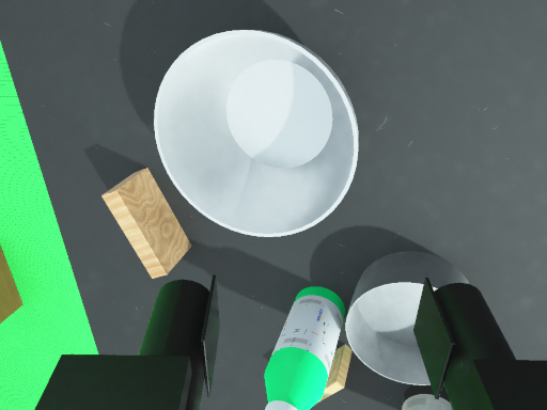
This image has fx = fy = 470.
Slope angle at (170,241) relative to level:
90 degrees
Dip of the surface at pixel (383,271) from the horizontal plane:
88 degrees
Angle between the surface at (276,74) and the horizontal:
0 degrees
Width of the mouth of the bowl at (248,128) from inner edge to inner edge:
153 millimetres
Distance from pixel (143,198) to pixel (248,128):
129 millimetres
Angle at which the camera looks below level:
58 degrees
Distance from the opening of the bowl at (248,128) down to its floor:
71 millimetres
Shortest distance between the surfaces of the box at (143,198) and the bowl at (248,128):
77 millimetres
